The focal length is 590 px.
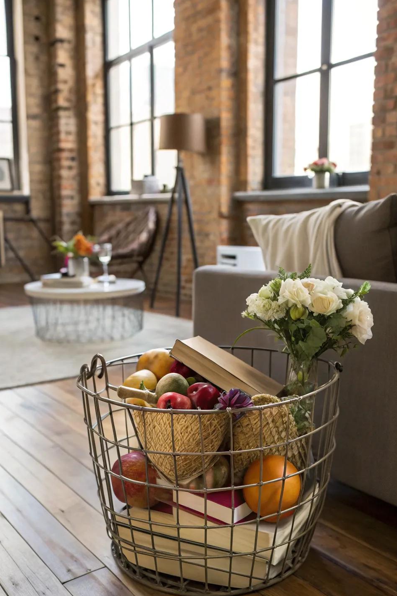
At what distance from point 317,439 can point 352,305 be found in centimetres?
60

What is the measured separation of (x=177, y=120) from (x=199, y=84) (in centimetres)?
58

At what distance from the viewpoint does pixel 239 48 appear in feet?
15.8

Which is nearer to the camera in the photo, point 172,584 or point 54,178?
point 172,584

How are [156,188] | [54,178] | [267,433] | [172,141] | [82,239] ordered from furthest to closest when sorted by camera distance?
[54,178] > [156,188] > [172,141] > [82,239] > [267,433]

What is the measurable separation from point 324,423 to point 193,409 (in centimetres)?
52

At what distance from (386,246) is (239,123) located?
359 centimetres

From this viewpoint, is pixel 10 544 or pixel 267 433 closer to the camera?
pixel 267 433

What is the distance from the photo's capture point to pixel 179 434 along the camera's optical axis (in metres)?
1.09

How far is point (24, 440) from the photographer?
2054 millimetres

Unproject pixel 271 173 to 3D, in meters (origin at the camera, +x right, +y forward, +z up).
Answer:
(0.60, 4.93, 1.03)

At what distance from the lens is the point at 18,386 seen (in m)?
2.71

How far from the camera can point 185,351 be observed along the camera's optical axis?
4.10 ft

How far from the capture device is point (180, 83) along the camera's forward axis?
17.2ft

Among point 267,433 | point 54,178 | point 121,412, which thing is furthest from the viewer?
point 54,178

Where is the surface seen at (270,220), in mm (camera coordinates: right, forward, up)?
(229, 1898, 249)

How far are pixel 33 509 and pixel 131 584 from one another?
1.47ft

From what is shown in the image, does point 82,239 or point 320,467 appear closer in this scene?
point 320,467

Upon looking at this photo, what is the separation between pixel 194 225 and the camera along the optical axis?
5.30m

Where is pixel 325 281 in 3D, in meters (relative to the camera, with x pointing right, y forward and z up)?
(0.25, 1.19, 0.03)

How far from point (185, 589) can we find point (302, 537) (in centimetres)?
28

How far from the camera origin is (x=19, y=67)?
685 centimetres

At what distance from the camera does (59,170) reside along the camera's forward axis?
6.98m
